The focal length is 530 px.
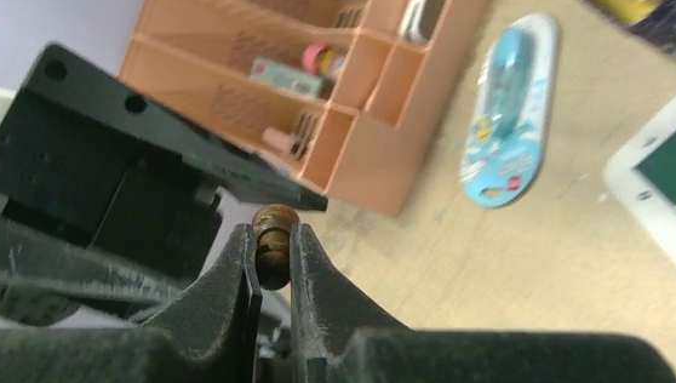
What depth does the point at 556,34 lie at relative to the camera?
440mm

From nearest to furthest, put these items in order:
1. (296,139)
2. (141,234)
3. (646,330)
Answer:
(141,234) < (646,330) < (296,139)

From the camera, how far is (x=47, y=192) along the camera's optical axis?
18.8 centimetres

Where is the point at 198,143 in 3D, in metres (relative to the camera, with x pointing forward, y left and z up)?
(0.185, 0.051, 0.017)

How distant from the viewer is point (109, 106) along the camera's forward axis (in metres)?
0.189

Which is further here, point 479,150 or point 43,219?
point 479,150

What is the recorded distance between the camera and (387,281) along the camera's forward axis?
532 mm

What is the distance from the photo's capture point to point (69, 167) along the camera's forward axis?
7.51 inches

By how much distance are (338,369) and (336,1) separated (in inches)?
30.68

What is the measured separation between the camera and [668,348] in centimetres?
31.1

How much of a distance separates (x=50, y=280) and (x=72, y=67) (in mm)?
80

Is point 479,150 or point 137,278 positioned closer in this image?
point 137,278

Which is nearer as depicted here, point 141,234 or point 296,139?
point 141,234

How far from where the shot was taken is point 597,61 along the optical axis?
1.318ft

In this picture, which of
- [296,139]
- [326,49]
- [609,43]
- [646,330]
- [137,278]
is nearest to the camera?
[137,278]

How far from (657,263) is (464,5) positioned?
0.952 feet

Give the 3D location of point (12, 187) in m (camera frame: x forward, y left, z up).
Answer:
(0.183, 0.121, 0.001)

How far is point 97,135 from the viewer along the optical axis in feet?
0.637

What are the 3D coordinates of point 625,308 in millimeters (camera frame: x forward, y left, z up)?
(337, -172, -70)

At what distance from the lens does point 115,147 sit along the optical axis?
197mm

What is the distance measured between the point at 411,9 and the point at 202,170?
1.335ft

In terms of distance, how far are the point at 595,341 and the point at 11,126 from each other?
20.3 cm

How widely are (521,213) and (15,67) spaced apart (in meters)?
0.618
